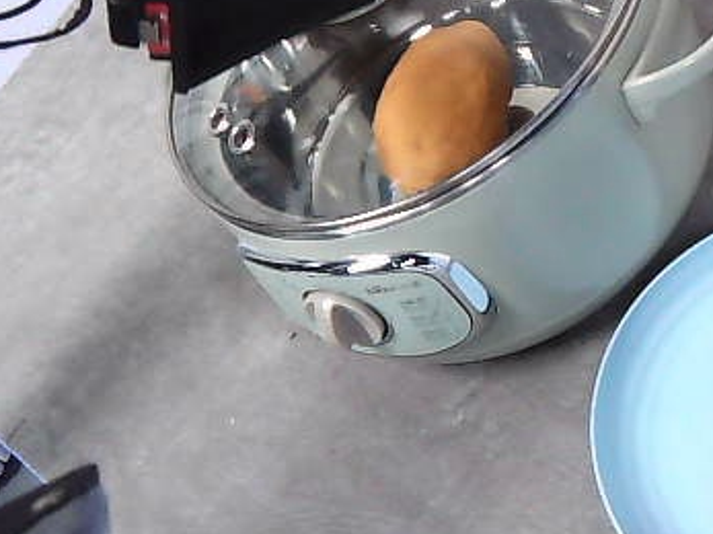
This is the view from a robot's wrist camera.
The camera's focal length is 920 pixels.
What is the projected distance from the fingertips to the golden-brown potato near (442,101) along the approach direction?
32.2 cm
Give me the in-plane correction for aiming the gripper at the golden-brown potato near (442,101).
Right: 0.5 cm, up: 0.8 cm
